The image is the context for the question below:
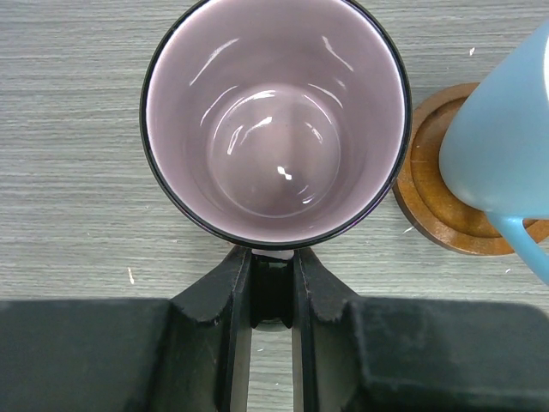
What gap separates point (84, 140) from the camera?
22.8cm

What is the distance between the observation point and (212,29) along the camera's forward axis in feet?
0.377

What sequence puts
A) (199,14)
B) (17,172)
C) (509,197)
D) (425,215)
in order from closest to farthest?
(199,14) < (509,197) < (425,215) < (17,172)

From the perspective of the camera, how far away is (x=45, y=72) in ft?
0.775

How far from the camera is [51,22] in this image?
0.242 meters

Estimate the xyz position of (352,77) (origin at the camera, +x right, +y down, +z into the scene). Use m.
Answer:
(0.029, -0.048, 0.124)

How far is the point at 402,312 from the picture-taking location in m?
0.034

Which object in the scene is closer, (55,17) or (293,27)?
(293,27)

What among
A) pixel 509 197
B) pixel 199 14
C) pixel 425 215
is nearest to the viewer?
pixel 199 14

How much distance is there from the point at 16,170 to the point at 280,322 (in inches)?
8.48

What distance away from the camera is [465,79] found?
223 mm

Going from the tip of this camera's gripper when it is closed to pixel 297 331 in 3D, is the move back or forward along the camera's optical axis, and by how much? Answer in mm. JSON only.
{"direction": "back", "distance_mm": 38}

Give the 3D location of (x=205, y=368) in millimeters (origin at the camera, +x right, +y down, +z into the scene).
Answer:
(-12, 28, 58)

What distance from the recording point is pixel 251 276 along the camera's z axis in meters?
0.122

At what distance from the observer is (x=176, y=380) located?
48 millimetres

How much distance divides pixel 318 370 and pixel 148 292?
0.565 ft

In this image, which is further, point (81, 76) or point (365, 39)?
point (81, 76)

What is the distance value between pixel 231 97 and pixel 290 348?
5.83 inches

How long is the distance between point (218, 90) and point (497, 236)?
18.0cm

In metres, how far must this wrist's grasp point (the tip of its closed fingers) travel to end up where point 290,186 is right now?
0.028

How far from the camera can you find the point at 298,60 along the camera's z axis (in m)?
0.132

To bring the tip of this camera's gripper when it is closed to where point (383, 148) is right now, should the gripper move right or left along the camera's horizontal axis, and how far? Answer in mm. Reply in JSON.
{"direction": "right", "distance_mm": 39}

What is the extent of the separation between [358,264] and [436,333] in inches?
7.13

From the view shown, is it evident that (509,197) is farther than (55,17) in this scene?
No

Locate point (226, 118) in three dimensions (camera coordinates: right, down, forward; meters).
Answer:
(-0.021, -0.039, 0.146)

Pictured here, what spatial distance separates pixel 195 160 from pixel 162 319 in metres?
0.100

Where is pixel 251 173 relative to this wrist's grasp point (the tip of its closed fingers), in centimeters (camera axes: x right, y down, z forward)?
(-0.8, -3.2, 0.4)
